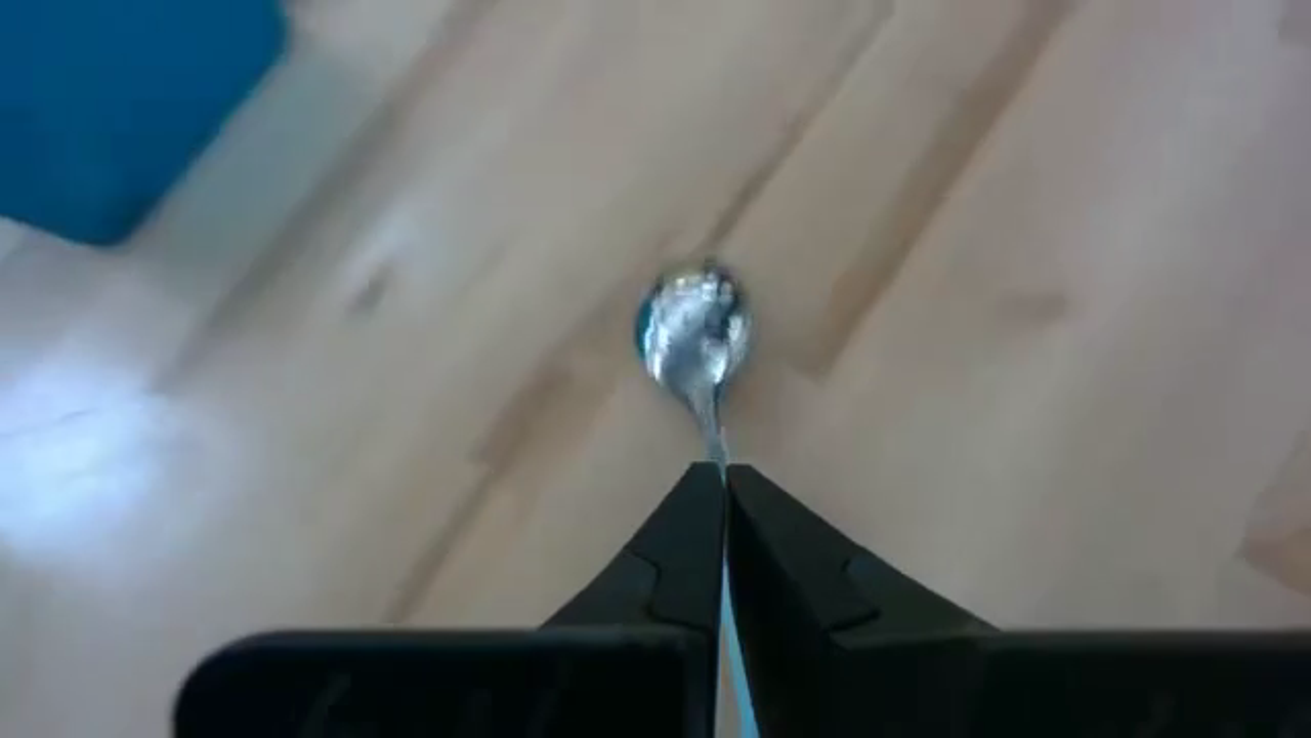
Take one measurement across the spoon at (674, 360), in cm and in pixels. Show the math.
True size ≈ 2.5 cm
Edges: (638, 354), (737, 372)
Size in pixels = sqrt((737 - 638)^2 + (372 - 354)^2) = 101 px
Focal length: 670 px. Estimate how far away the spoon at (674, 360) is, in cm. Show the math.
Depth = focal length * true size / size in pixels = 670 * 2.5 / 101 = 16.6 cm
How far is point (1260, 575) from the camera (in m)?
0.131
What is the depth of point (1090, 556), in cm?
13.8
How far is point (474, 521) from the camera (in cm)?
17.0
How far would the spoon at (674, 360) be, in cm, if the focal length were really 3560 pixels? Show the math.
Depth = focal length * true size / size in pixels = 3560 * 2.5 / 101 = 88.1 cm
